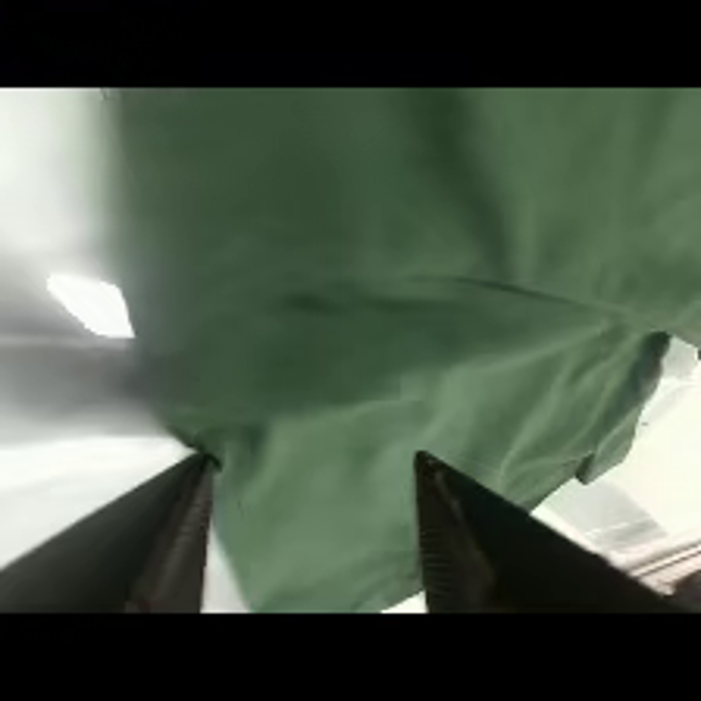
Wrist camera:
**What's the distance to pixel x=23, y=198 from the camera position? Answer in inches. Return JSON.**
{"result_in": 4.7}

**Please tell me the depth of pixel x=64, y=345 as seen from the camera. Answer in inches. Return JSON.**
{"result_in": 5.6}

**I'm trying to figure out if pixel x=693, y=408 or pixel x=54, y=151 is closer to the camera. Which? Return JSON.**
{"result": "pixel x=54, y=151"}

